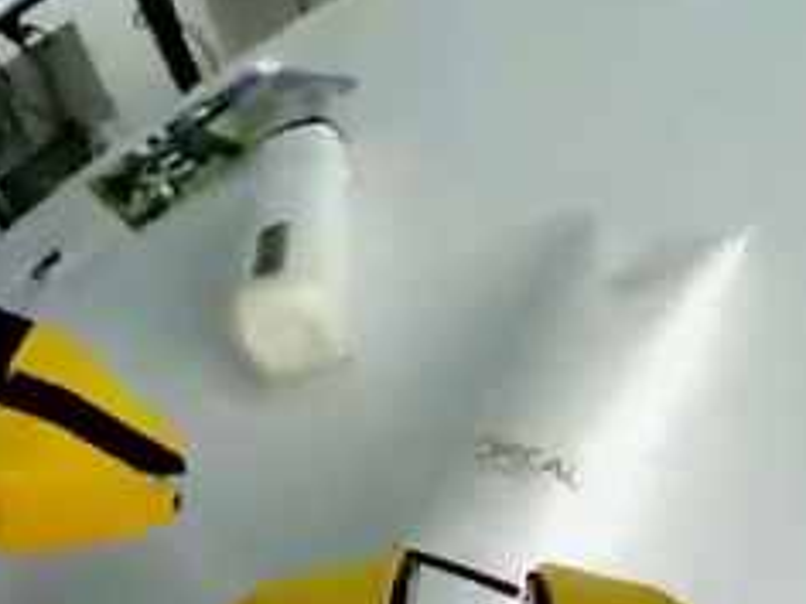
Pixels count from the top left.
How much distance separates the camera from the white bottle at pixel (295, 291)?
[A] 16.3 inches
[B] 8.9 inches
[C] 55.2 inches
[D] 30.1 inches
[B]

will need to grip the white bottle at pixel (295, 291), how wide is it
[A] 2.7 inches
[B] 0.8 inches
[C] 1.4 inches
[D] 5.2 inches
[C]

